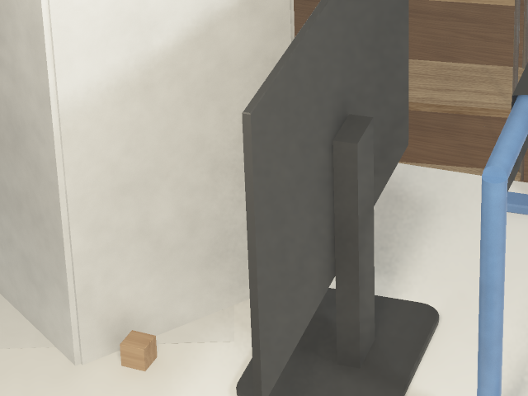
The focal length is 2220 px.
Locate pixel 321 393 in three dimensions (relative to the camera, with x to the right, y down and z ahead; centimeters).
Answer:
(5.9, 20.1, 228.0)

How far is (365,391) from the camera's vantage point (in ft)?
7.485

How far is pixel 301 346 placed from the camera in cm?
235.3

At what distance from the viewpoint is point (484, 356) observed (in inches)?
85.79

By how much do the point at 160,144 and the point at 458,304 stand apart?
1.277ft

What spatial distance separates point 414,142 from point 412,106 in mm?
369

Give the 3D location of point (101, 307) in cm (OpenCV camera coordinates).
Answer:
(-17.0, 11.5, 233.4)

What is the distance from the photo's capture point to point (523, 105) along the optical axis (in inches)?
85.65

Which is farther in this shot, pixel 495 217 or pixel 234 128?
pixel 234 128

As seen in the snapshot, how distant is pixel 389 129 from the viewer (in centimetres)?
240.2

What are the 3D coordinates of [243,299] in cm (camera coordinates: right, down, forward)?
(-2.2, 11.1, 244.6)

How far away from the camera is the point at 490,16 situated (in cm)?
498.6

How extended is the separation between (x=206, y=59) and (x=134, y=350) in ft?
1.037

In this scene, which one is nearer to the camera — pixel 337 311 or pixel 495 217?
pixel 495 217

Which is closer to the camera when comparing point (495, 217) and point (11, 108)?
point (495, 217)

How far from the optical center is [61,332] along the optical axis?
7.730ft

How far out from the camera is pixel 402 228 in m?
2.566

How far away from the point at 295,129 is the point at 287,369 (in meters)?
0.355

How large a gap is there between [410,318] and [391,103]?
23.2 centimetres

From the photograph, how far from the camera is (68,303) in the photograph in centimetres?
231.5

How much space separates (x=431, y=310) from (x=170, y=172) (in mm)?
329
